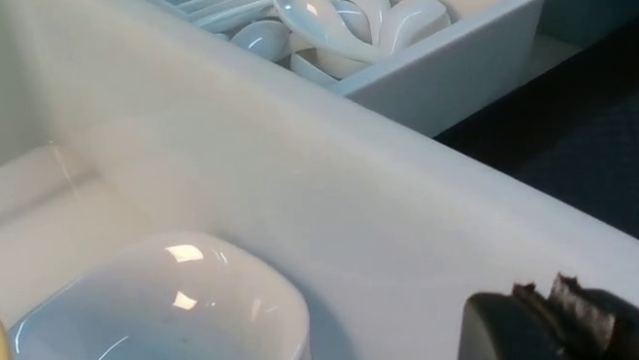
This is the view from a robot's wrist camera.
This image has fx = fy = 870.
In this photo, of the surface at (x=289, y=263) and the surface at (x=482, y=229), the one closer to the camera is the surface at (x=482, y=229).
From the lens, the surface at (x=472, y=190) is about 28.9 cm away.
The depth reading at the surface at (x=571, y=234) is 26.9 cm.
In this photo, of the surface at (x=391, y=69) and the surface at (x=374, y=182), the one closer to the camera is the surface at (x=374, y=182).
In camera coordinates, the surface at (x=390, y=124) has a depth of 32.5 cm.
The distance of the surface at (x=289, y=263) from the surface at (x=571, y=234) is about 15.6 cm.
